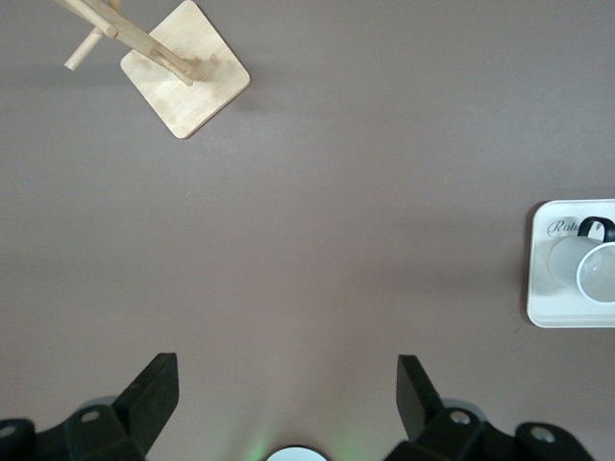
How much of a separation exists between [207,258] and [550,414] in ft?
2.257

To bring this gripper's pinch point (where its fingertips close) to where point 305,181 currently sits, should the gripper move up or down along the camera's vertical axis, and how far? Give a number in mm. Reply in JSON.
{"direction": "up", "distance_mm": 152}

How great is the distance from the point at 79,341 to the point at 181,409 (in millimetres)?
236

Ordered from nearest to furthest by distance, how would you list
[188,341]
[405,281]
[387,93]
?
[387,93]
[405,281]
[188,341]

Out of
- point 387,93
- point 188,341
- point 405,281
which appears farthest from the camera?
point 188,341

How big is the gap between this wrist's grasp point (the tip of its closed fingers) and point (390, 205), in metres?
0.503

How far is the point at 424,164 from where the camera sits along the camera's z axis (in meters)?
0.618

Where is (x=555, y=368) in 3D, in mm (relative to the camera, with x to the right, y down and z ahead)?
(440, 240, 662)

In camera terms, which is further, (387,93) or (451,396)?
(451,396)

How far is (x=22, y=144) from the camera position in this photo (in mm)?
652

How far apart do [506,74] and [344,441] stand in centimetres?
70.9

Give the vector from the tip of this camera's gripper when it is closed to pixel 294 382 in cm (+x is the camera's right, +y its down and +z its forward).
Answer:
(-2.0, 21.6, 53.3)

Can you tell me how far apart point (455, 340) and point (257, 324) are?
358 millimetres

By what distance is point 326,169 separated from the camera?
62.8cm

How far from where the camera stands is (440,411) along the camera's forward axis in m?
0.112

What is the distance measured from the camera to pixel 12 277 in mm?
695

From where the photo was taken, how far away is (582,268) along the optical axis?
62.8cm

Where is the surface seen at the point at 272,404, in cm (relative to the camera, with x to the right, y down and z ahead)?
(-7.3, 32.5, 70.7)

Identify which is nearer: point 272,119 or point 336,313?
point 272,119

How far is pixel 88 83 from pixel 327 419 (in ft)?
2.422

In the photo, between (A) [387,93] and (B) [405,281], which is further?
(B) [405,281]

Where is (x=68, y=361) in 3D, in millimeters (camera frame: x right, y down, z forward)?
(-470, 247, 718)

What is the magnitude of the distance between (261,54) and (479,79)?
1.153 ft

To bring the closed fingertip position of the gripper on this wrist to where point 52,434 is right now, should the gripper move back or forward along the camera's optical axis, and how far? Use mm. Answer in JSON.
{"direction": "back", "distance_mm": 60}

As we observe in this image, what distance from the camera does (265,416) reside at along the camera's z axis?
0.712 m

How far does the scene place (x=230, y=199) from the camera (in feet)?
2.121

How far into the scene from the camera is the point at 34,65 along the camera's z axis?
2.061ft
